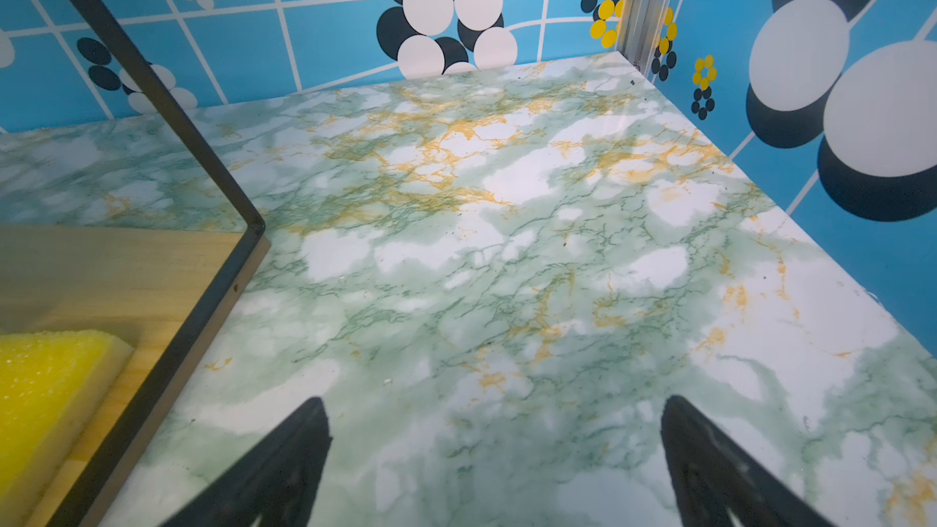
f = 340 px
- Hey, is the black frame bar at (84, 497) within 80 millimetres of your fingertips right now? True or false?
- False.
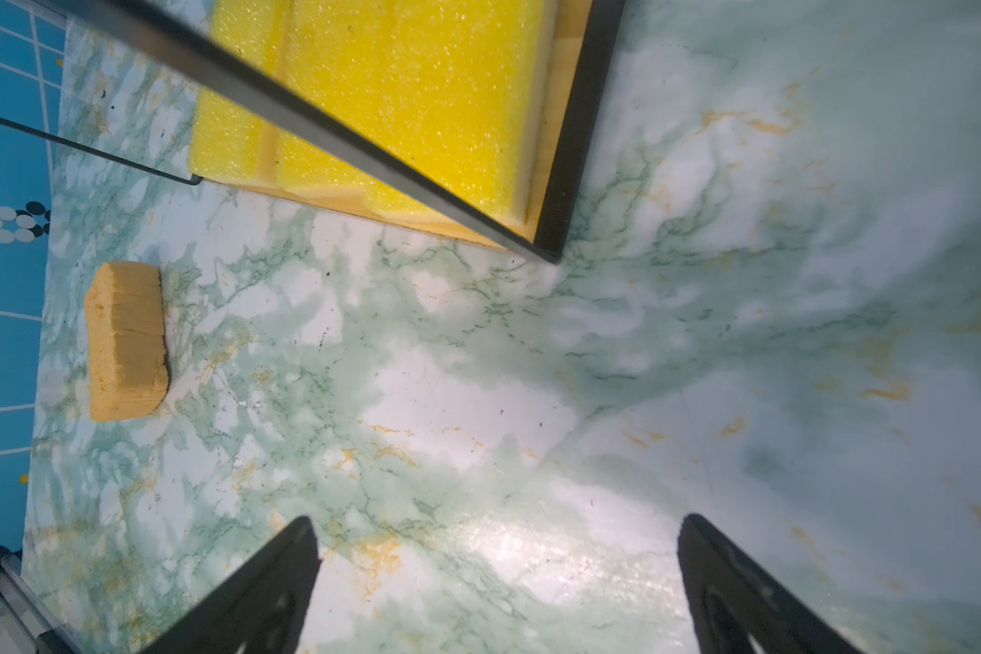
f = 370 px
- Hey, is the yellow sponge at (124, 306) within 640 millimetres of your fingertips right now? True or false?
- True.
